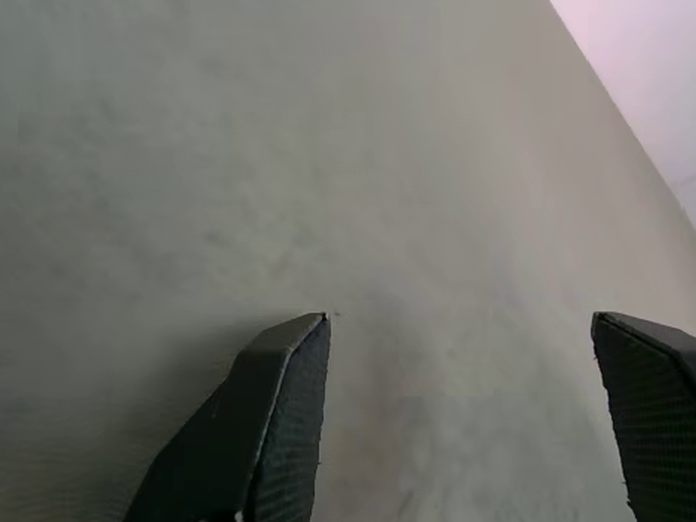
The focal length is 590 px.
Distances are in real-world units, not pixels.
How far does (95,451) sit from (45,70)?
5.9cm

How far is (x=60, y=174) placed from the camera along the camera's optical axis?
8.9cm

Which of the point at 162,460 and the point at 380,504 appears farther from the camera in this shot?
the point at 380,504

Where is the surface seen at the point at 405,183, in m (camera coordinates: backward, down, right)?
(-0.173, -0.023, 0.017)

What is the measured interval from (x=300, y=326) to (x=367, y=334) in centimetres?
3.3

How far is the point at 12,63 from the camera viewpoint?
0.091 m

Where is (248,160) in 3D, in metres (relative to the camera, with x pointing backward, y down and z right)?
(-0.121, -0.020, -0.020)

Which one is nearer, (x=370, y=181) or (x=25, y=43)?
(x=25, y=43)

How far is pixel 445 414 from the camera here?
0.135m

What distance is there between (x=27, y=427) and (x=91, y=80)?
0.057 m

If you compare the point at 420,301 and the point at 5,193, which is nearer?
the point at 5,193

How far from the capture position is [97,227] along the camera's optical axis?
0.090 meters

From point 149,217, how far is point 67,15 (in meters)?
0.037

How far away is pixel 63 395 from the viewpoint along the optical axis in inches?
3.00

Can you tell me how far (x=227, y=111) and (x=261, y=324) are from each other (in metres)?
0.046

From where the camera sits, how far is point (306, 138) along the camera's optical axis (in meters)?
0.139

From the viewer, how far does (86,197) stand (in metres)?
0.091

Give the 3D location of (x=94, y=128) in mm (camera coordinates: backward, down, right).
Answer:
(-97, -21, -40)

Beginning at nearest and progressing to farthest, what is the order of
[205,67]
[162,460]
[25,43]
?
[162,460] → [25,43] → [205,67]

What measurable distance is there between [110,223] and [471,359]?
99mm

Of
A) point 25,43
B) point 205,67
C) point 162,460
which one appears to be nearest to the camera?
point 162,460

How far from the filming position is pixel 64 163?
90 mm

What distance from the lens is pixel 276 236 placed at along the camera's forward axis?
0.390 feet
